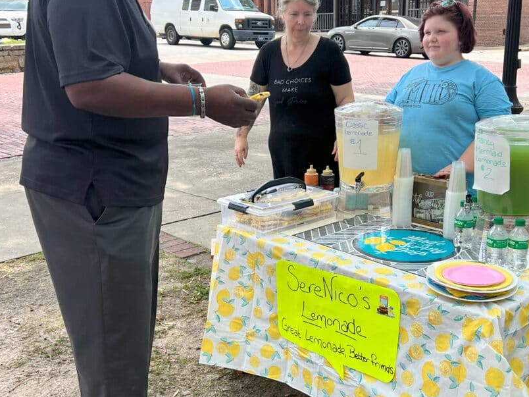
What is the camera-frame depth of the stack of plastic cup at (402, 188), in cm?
268.6
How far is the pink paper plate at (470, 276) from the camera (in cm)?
211.7
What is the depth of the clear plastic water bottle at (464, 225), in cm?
247.3
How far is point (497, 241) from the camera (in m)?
2.250
